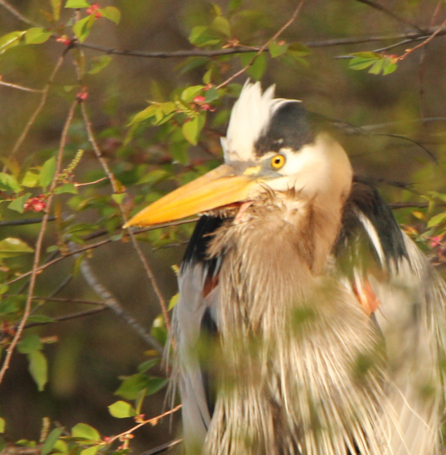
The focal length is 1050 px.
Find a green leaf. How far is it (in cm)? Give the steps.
Pixel: (38, 368)
Edge pixels: (34, 351), (42, 390)
Size in pixels = sqrt((42 - 34)^2 + (390 - 351)^2) = 40 px
Real size ≈ 4.0 cm
Depth = focal length * real size / size in pixels = 1050 * 4.0 / 40 = 105.0 cm
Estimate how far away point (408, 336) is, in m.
0.929
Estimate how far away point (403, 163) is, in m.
0.780
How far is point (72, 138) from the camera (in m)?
1.210
